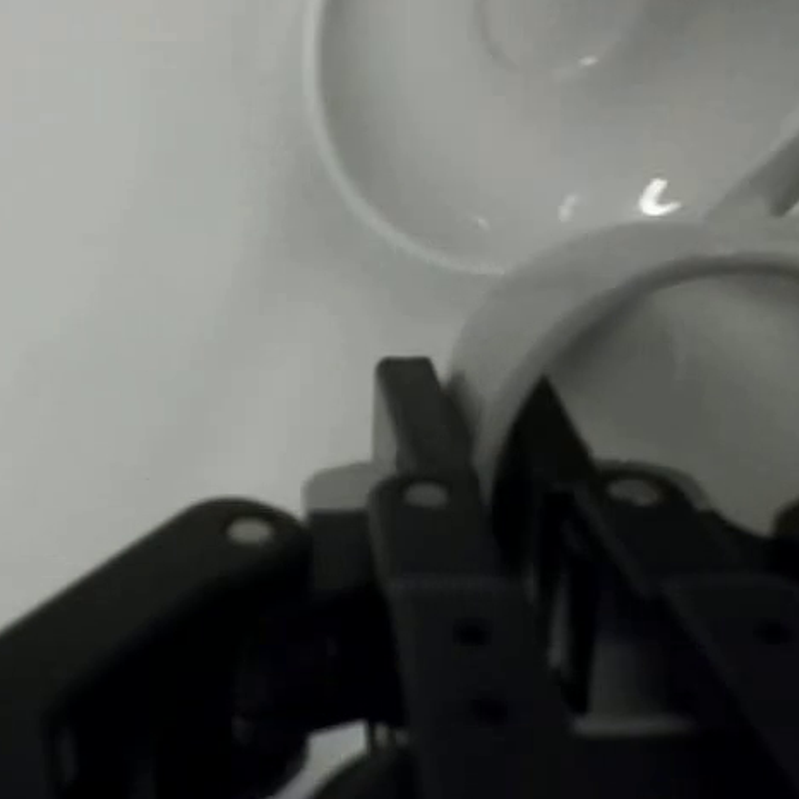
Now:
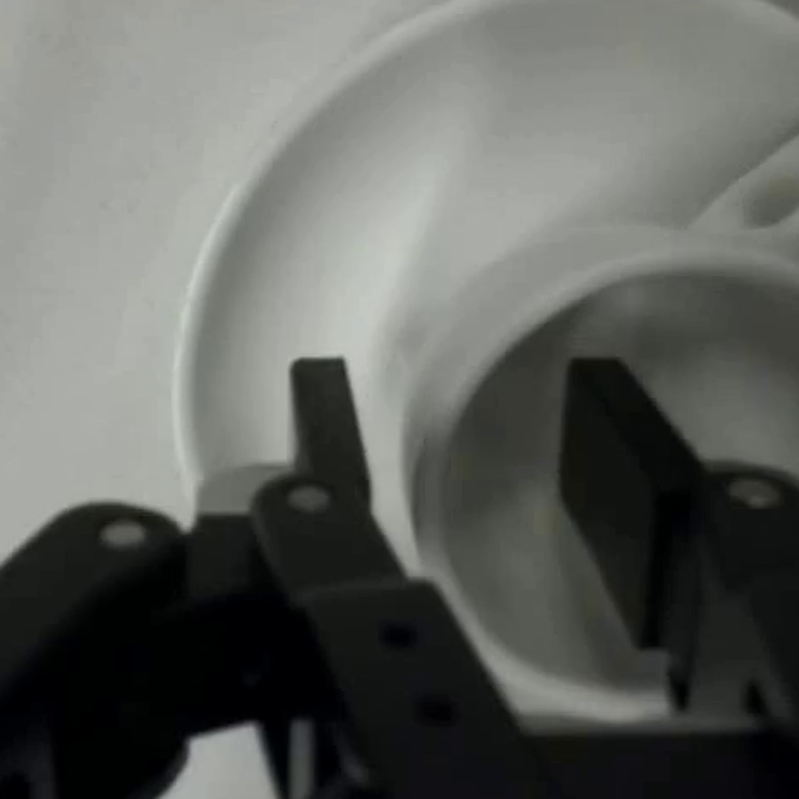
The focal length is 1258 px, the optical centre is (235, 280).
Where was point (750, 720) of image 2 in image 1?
on the gripper
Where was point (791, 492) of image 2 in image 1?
on the gripper
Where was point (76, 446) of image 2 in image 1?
[179, 52]
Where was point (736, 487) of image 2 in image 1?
on the gripper
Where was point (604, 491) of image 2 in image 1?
on the gripper
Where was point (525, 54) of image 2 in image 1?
out of view
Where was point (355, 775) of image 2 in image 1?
on the gripper
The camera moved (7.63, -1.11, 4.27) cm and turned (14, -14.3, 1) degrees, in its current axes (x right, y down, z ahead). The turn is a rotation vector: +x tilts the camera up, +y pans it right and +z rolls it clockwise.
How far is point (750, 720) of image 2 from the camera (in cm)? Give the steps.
In image 1: it moves with the camera, so can't triangulate
Depth by eye ≈ 10.1 cm
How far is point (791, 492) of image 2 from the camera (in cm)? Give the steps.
In image 1: it moves with the camera, so can't triangulate
Depth by eye ≈ 12.8 cm
